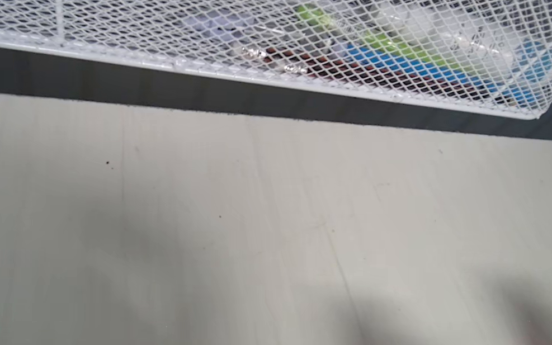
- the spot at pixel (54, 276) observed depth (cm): 11
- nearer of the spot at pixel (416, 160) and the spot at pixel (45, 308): spot at pixel (45, 308)
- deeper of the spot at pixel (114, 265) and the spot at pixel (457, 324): spot at pixel (457, 324)
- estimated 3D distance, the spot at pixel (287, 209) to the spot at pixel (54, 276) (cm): 10
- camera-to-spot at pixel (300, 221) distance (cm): 17
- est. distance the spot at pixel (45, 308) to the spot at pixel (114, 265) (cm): 3
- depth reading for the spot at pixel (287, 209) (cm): 17
